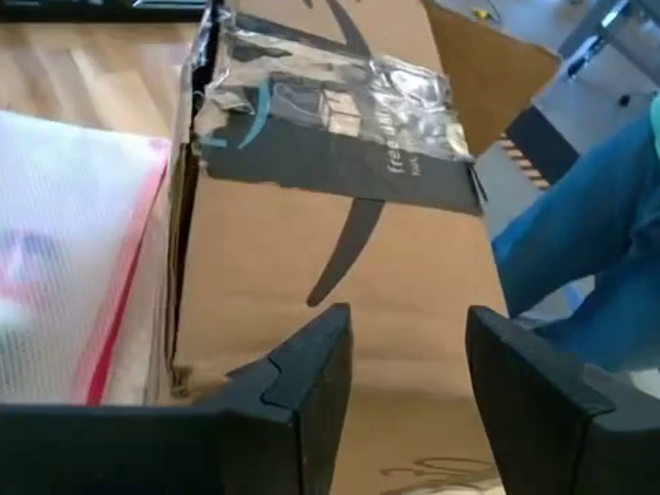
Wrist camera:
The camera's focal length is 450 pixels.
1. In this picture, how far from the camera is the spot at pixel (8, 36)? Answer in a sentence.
The camera depth at the spot at pixel (8, 36) is 19.7 inches.
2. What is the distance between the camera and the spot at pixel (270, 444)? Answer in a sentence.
The estimated depth of the spot at pixel (270, 444) from the camera is 2.0 inches.
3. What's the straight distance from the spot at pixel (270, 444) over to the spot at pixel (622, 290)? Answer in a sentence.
Going straight from the spot at pixel (270, 444) to the spot at pixel (622, 290) covers 36.0 inches.
